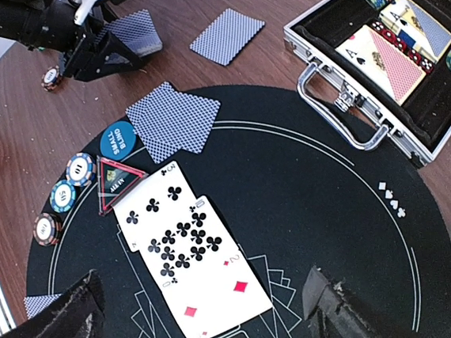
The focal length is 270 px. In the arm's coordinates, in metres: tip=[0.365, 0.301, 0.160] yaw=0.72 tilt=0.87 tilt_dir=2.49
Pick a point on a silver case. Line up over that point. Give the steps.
Silver case: pixel (321, 65)
Going straight down, the gripper lands at: (242, 272)
Offset right in the picture ≈ 0.098 m
Offset up in the picture ≈ 0.184 m
Picture right, in the arm's axes = (cos(yaw), sin(yaw)) = (cos(0.72), sin(0.72)) = (0.752, 0.659)
Picture up, in the arm's axes = (-sin(yaw), cos(yaw)) = (-0.659, 0.752)
Move = offset right · picture right + offset up · picture up = 0.098 · (0.752, 0.659) + 0.184 · (-0.659, 0.752) = (-0.048, 0.203) m
Target = tip + move = (0.365, 0.301) + (-0.048, 0.203) = (0.317, 0.504) m
Length of the move = √((-0.048)² + 0.203²) = 0.209 m
Lined up before moving (within 0.02 m)? 0.209 ≥ 0.02, so no
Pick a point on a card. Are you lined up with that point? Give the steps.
Card: pixel (161, 195)
Going straight down, the gripper lands at: (242, 272)
Offset right in the picture ≈ -0.077 m
Offset up in the picture ≈ 0.076 m
Picture right, in the arm's axes = (cos(yaw), sin(yaw)) = (cos(0.72), sin(0.72)) = (0.752, 0.659)
Picture up, in the arm's axes = (-sin(yaw), cos(yaw)) = (-0.659, 0.752)
Move = offset right · picture right + offset up · picture up = -0.077 · (0.752, 0.659) + 0.076 · (-0.659, 0.752) = (-0.108, 0.006) m
Target = tip + move = (0.365, 0.301) + (-0.108, 0.006) = (0.257, 0.307) m
Length of the move = √((-0.108)² + 0.006²) = 0.108 m
Lined up (within 0.02 m)? 0.108 ≥ 0.02, so no
